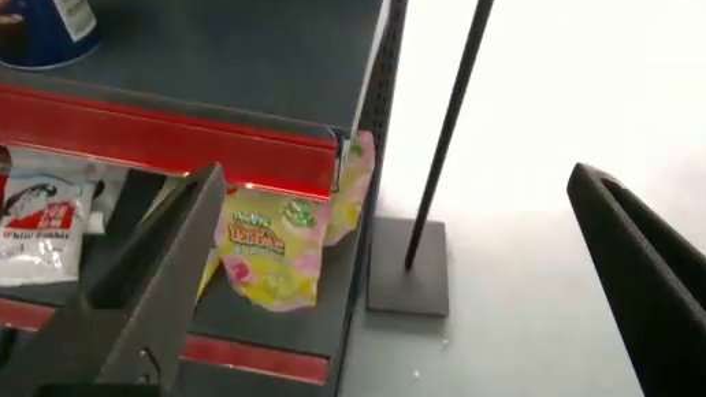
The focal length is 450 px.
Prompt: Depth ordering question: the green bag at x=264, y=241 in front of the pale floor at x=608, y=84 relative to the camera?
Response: Yep.

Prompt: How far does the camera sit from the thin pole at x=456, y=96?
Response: Somewhere near 0.797 meters.

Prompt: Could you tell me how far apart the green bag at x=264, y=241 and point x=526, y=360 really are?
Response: About 0.892 meters, straight-line.

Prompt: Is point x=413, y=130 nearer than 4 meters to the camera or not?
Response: Yep.

